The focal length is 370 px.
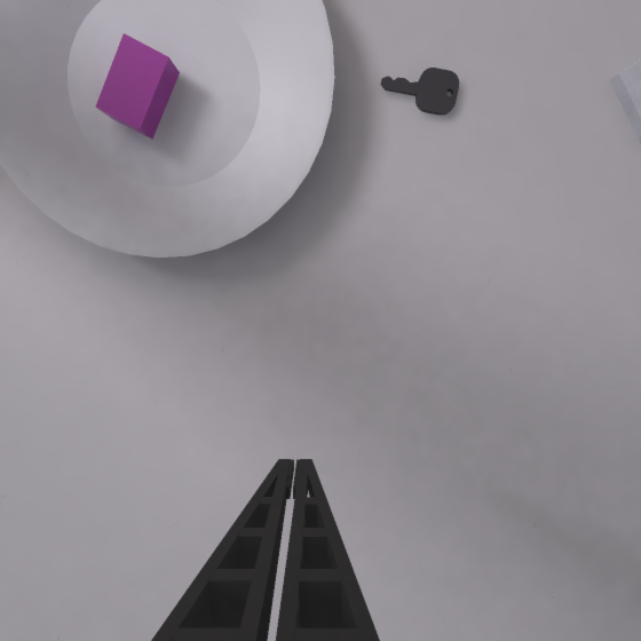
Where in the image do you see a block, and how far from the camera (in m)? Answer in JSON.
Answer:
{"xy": [137, 86], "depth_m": 0.187}

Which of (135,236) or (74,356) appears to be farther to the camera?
(74,356)

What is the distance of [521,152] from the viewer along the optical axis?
0.21m

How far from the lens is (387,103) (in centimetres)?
20.7

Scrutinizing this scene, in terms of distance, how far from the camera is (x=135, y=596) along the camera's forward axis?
9.86 inches

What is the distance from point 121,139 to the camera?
8.05 inches

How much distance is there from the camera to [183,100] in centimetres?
20.2

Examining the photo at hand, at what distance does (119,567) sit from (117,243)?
0.21m

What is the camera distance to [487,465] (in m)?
0.24

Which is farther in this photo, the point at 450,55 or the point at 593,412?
the point at 593,412

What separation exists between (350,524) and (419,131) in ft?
0.81

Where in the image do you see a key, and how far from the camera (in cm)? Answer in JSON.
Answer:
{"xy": [428, 89], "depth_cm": 20.4}

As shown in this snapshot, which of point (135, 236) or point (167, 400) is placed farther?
point (167, 400)

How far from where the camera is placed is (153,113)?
0.639 feet

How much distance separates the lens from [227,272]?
0.22m

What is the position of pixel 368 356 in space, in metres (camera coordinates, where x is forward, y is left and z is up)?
(0.228, -0.029, -0.022)

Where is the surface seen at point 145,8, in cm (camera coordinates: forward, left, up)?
(19.5, 9.2, 16.4)

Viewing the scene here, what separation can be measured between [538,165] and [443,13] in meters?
0.10

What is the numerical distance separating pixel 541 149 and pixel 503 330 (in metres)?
0.11

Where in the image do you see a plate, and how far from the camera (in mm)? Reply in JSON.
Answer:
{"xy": [204, 135], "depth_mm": 205}
